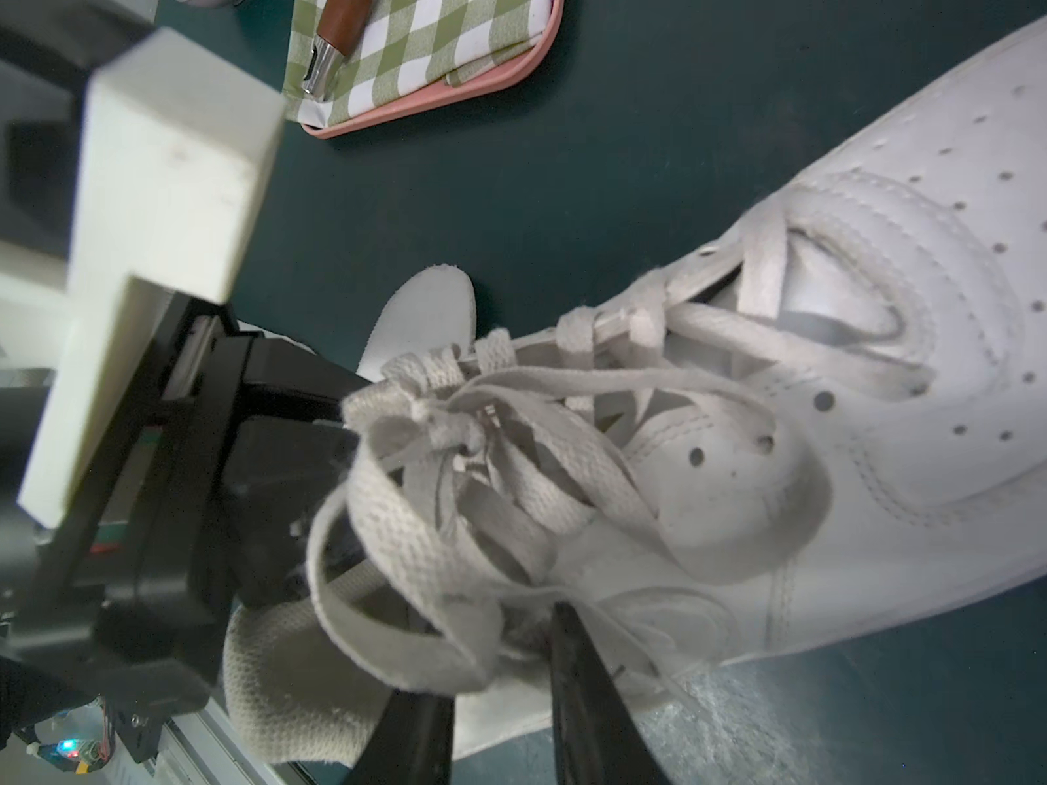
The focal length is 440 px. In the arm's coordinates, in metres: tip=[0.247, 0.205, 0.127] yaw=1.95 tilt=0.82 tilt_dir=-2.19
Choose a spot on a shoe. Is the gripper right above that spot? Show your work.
Shoe: at (920, 448)
Where the gripper would land: (489, 637)
Gap right in the image ≈ 0.085 m
Gap up in the image ≈ 0.038 m
Image right, in the arm's axes = (cos(yaw), sin(yaw)) = (cos(1.95), sin(1.95)) = (-0.370, 0.929)
Image up, in the arm's axes = (-sin(yaw), cos(yaw)) = (-0.929, -0.370)
Move = gap right × image right + gap up × image up = 0.085 × (-0.370, 0.929) + 0.038 × (-0.929, -0.370) = (-0.067, 0.065) m
Goal = tip + move = (0.247, 0.205) + (-0.067, 0.065) = (0.180, 0.270) m
Length of the move = √((-0.067)² + 0.065²) = 0.093 m
Lined up (within 0.02 m)? 0.093 ≥ 0.02, so no
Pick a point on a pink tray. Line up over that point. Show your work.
Pink tray: at (501, 77)
Where the gripper would land: (489, 637)
Gap right in the image ≈ -0.048 m, ignoring height (the point only appears right of the landing spot because of the viewpoint)
Gap up in the image ≈ 0.238 m
Image right, in the arm's axes = (cos(yaw), sin(yaw)) = (cos(1.95), sin(1.95)) = (-0.370, 0.929)
Image up, in the arm's axes = (-sin(yaw), cos(yaw)) = (-0.929, -0.370)
Move = gap right × image right + gap up × image up = -0.048 × (-0.370, 0.929) + 0.238 × (-0.929, -0.370) = (-0.203, -0.133) m
Goal = tip + move = (0.247, 0.205) + (-0.203, -0.133) = (0.044, 0.072) m
Length of the move = √((-0.203)² + (-0.133)²) = 0.243 m
Already lined up (within 0.02 m)? 0.243 ≥ 0.02, so no
